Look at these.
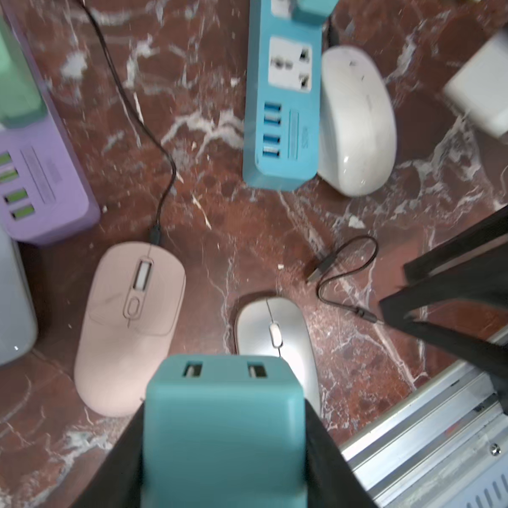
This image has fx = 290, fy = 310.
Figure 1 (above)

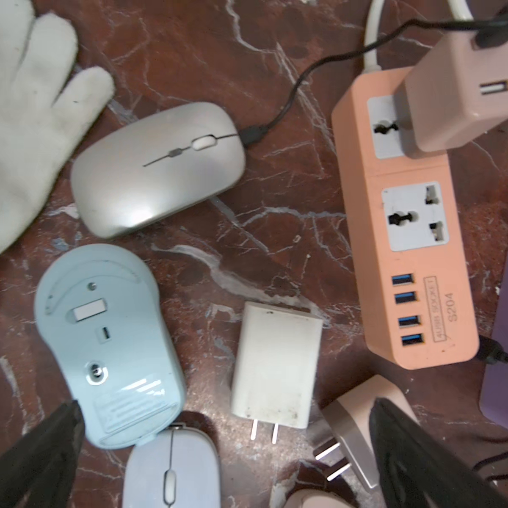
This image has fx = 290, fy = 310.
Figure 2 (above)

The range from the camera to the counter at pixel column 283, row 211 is 191 millimeters.
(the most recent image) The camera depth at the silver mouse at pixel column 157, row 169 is 167 millimeters.
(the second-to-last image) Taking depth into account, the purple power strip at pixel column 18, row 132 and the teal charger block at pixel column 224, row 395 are 187 millimeters apart.
